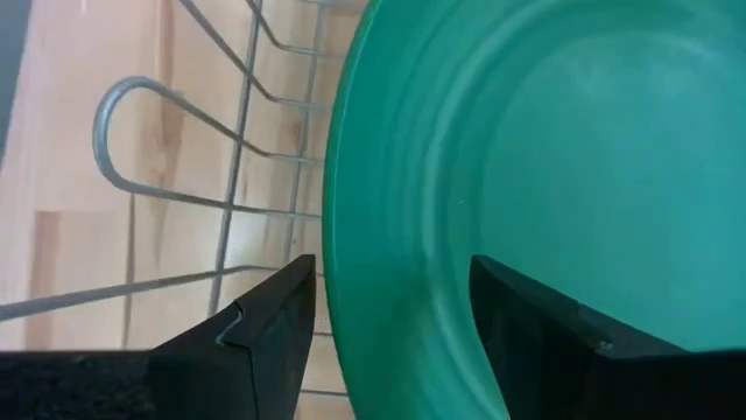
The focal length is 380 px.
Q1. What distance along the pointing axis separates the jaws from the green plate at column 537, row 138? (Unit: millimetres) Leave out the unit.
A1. 43

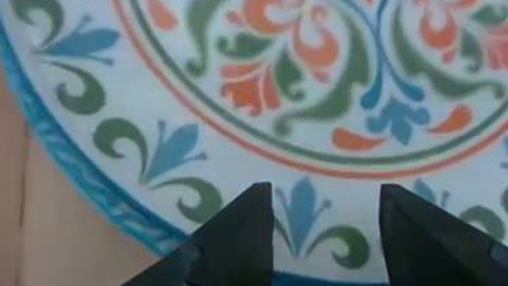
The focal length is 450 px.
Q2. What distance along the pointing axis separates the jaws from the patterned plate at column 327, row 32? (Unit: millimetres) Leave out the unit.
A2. 33

